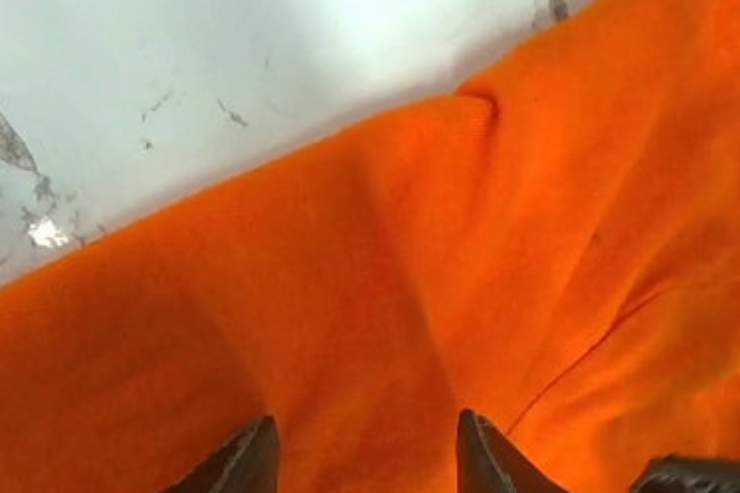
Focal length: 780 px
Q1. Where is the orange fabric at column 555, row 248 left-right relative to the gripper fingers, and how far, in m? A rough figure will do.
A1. Right: 0.04m

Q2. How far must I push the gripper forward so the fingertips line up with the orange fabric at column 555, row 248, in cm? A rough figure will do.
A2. 4cm

